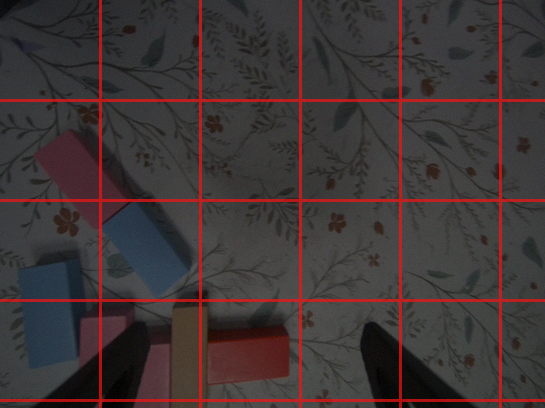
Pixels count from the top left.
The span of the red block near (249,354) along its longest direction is 6.0 cm.
